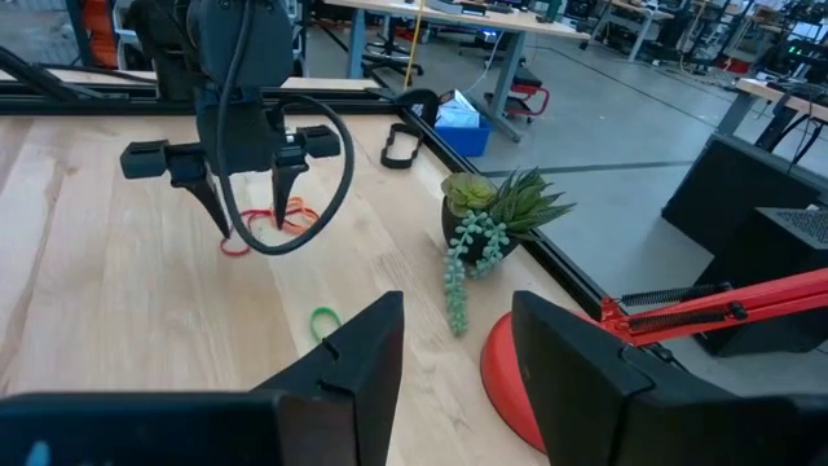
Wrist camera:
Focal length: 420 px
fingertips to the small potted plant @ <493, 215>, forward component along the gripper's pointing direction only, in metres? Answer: The small potted plant @ <493, 215>: 0.315 metres.
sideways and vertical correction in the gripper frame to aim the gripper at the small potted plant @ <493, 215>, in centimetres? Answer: Move the gripper 6.8 centimetres to the right and 7.6 centimetres down.
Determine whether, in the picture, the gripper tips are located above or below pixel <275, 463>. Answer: In the picture, the gripper tips are above pixel <275, 463>.
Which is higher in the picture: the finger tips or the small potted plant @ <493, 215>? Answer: The small potted plant @ <493, 215> is higher in the picture.
